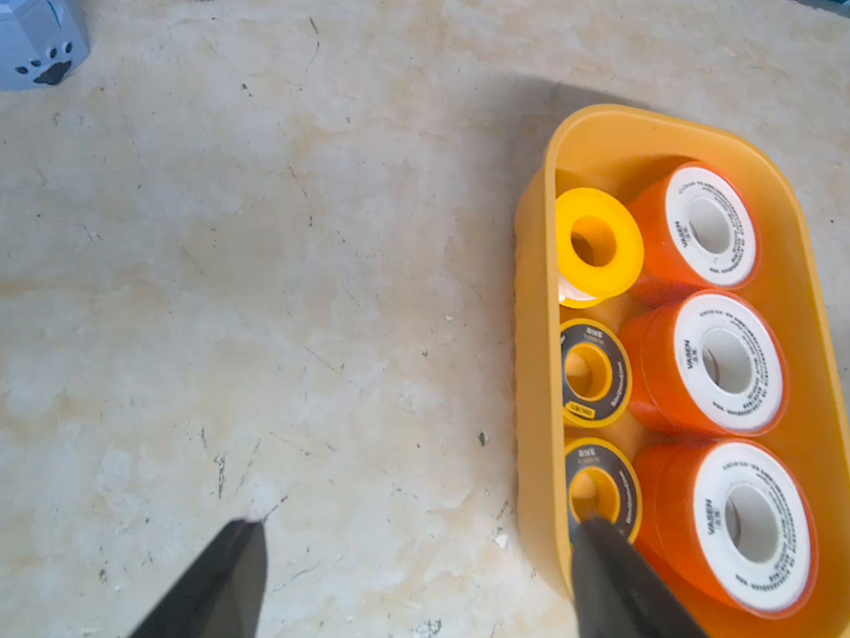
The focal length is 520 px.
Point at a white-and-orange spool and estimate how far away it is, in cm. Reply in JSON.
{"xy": [692, 218], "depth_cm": 30.3}
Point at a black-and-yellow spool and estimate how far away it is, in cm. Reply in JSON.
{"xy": [594, 357], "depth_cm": 29.2}
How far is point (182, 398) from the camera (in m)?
0.244
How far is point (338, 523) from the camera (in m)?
0.245
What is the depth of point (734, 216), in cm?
30.7
